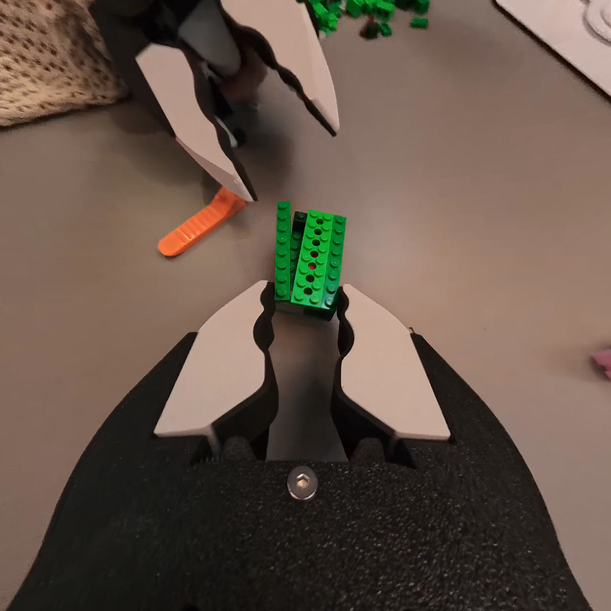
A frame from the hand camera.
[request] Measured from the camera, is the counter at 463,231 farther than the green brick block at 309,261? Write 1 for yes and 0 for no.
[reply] 1
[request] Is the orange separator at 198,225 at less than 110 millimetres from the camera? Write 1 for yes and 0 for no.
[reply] 0
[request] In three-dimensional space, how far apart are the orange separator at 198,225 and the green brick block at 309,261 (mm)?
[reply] 92 millimetres
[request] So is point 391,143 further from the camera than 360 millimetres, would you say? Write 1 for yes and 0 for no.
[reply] 0
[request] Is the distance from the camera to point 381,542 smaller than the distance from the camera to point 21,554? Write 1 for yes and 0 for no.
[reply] 1
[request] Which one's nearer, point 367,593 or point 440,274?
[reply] Point 367,593
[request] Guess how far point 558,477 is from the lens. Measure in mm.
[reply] 133 millimetres
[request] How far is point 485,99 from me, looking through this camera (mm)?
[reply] 221 millimetres
